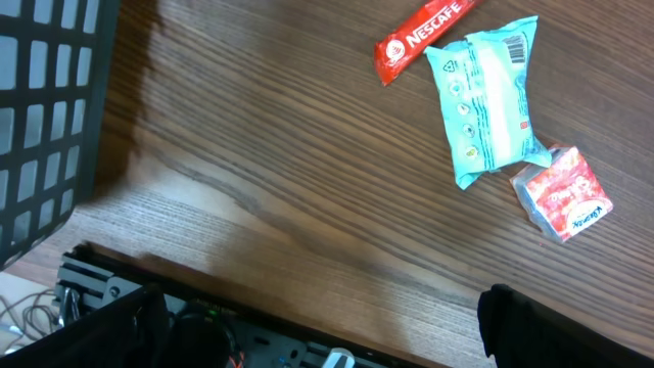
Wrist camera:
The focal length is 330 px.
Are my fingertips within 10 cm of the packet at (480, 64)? no
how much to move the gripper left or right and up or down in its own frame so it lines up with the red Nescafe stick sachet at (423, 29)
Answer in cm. right: 7.7 cm; up: 6.7 cm
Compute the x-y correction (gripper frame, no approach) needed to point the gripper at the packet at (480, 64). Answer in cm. right: 11.4 cm; up: 4.4 cm
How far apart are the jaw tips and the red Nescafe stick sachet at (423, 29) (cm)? around 24.4 cm
